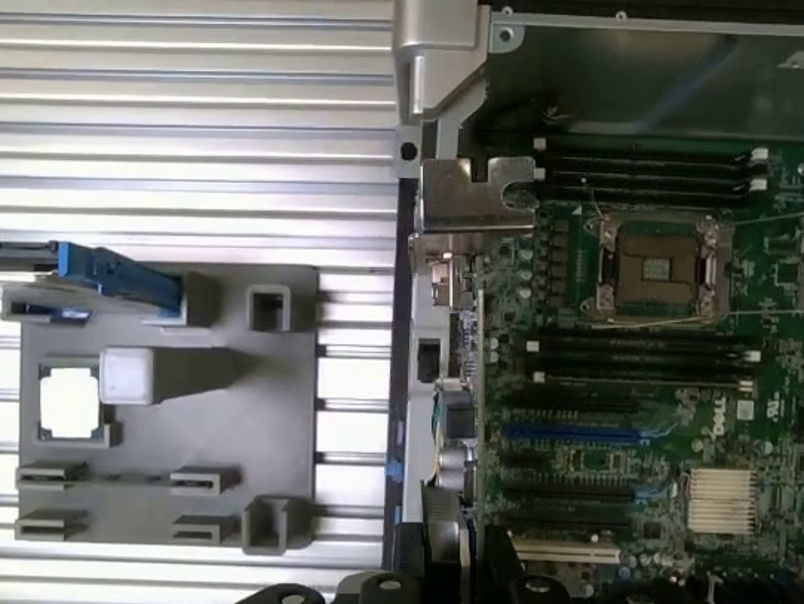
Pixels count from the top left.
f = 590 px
Determine the physical width of the CPU socket at (x=663, y=260). Tell me briefly. Answer: Something like 8.4 cm.
Estimate depth: the motherboard at (x=663, y=362). Tell me briefly. Answer: I'd say 39.8 cm.
